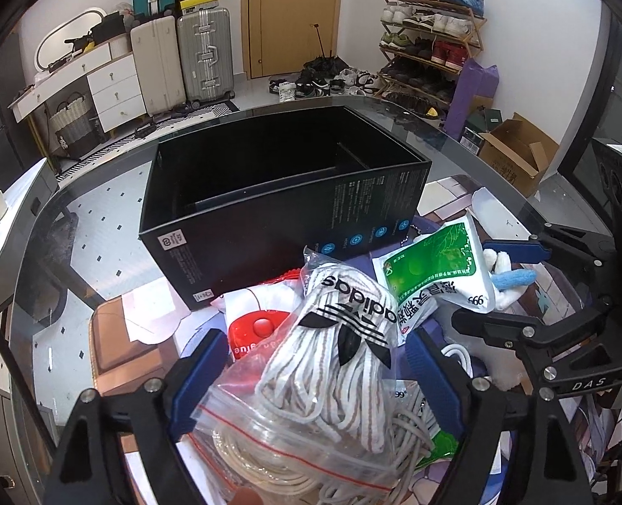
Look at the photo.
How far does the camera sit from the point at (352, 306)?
Roughly 12.1 centimeters

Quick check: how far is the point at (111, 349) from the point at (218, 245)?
Roughly 12.1 centimeters

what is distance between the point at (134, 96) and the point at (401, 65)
Roughly 182.1 centimeters

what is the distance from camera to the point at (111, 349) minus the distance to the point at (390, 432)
Roughly 5.0 centimeters

